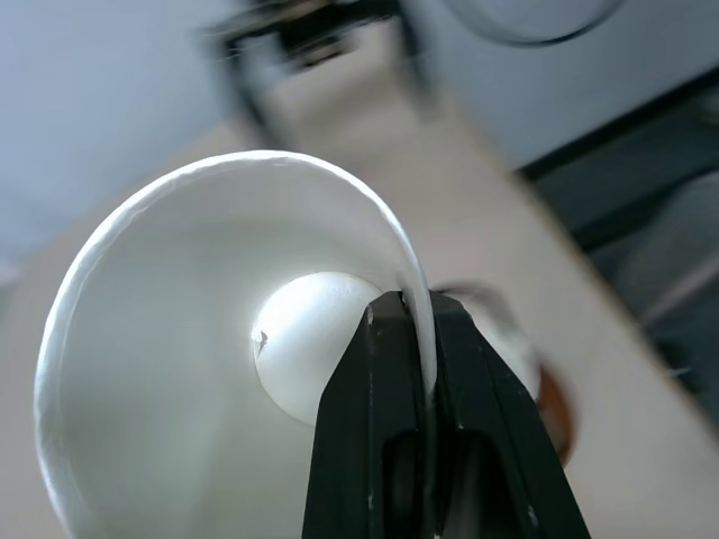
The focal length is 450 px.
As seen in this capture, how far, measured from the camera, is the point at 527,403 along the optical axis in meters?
0.063

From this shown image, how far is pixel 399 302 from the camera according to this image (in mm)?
79

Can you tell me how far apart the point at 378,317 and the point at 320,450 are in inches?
0.92

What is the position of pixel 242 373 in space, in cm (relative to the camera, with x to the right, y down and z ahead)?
(-3.4, 2.9, 12.7)

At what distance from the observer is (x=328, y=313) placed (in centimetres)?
12.8

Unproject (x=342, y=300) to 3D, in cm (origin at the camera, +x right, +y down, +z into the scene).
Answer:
(-0.5, 0.8, 12.7)

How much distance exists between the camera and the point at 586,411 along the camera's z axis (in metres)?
0.288

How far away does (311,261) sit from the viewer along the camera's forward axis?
125mm

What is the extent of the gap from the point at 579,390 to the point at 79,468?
0.298m

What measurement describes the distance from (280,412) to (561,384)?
0.777 ft

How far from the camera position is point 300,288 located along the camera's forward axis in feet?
0.430

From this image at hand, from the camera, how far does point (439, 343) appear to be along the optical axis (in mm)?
68

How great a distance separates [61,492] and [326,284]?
77mm

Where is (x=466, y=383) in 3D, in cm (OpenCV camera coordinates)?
(1.5, 1.6, 6.2)

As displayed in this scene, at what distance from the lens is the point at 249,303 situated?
0.127m

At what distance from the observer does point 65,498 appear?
0.070m
